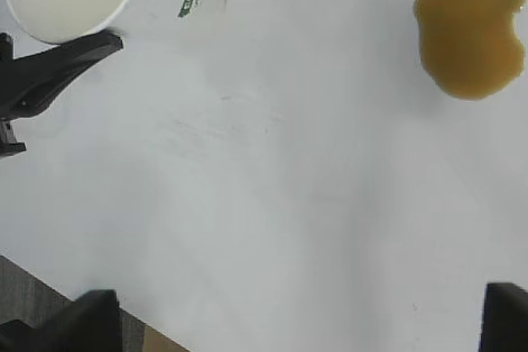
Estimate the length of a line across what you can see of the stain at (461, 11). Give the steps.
Real size ≈ 5.7 cm
Edges: (415, 13), (519, 10)
Apparent size = sqrt((519 - 415)^2 + (13 - 10)^2) = 104 px
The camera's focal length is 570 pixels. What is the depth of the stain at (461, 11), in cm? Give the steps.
Depth = focal length * real size / apparent size = 570 * 5.7 / 104 = 31.2 cm
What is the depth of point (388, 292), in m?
0.363
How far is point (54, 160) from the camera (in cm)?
50.4
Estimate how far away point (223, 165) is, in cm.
41.6
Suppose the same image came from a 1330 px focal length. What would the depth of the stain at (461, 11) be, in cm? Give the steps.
Depth = focal length * real size / apparent size = 1330 * 5.7 / 104 = 72.9 cm
